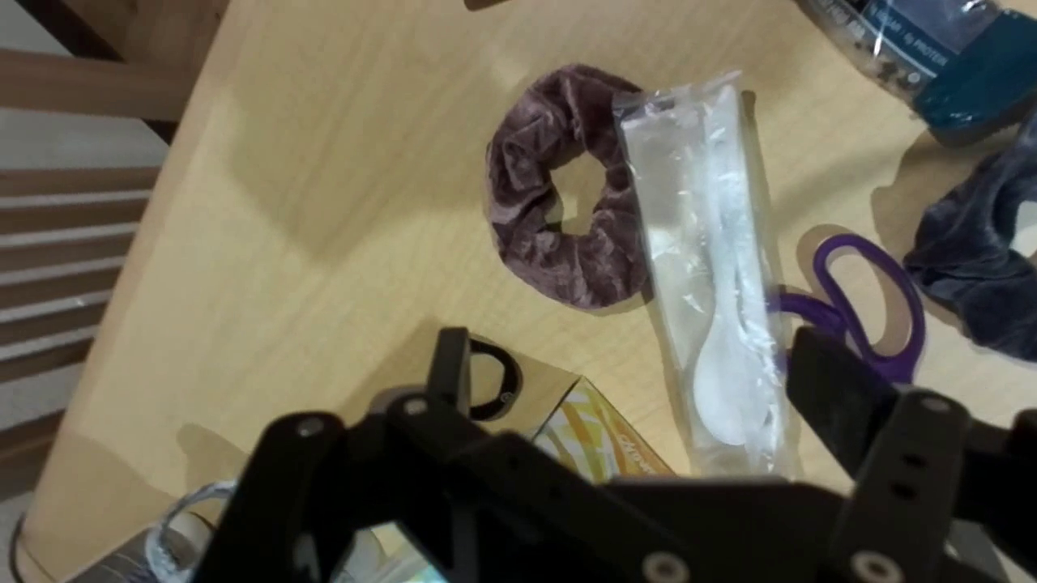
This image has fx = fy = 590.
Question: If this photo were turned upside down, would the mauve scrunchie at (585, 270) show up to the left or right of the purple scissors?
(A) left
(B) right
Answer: B

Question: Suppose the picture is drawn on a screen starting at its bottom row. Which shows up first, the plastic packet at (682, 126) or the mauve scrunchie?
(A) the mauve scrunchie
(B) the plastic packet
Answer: A

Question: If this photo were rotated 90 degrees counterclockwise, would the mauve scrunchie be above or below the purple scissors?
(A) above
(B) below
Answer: B

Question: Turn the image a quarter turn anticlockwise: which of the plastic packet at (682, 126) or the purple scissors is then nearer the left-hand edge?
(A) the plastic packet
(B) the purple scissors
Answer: A

